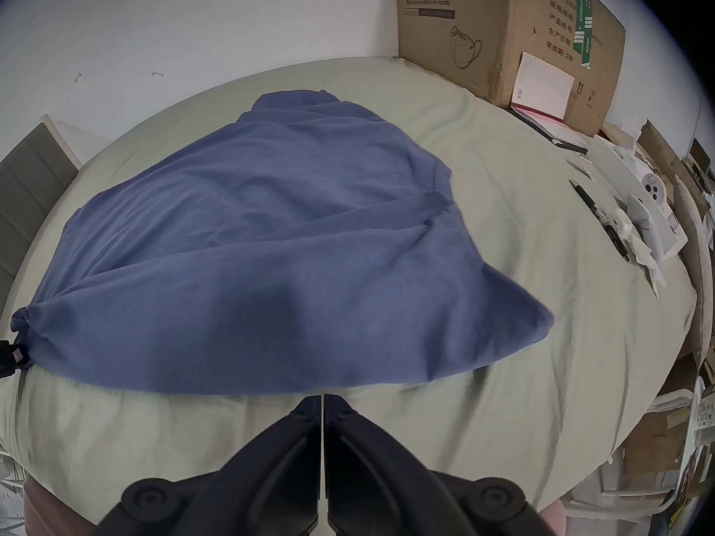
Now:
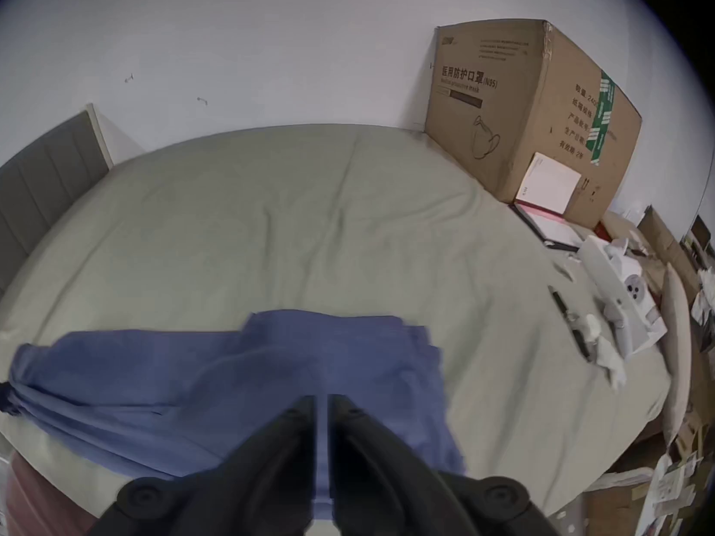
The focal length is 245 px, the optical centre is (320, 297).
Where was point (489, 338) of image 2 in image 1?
[526, 228]
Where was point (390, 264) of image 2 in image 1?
[392, 161]
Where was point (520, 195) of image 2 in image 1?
[515, 99]
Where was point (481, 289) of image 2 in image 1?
[501, 180]
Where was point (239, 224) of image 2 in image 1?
[212, 162]
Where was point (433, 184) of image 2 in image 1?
[420, 93]
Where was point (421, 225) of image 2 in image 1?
[417, 126]
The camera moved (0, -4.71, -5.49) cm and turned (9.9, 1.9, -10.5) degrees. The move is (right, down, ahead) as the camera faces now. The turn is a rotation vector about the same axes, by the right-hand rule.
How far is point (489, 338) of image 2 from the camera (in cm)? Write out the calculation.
Match in image 1: (526, 228)
Lens distortion: too large to triangulate
Depth ≈ 24.7 cm
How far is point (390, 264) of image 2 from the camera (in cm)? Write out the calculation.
Match in image 1: (392, 161)
Lens distortion: too large to triangulate
Depth ≈ 32.0 cm
